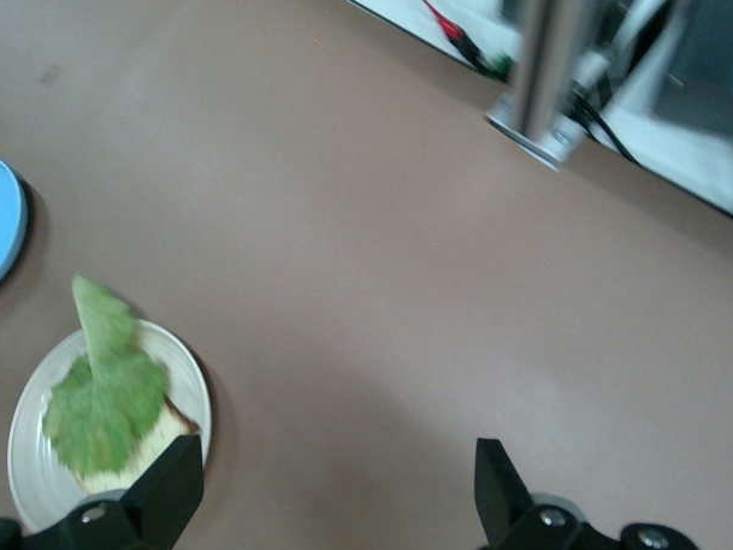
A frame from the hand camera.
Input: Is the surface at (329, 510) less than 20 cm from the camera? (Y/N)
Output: N
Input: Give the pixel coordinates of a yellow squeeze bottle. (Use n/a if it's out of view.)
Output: n/a
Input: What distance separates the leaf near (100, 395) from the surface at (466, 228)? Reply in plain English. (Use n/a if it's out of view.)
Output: Going straight from the leaf near (100, 395) to the surface at (466, 228) covers 36.2 cm.
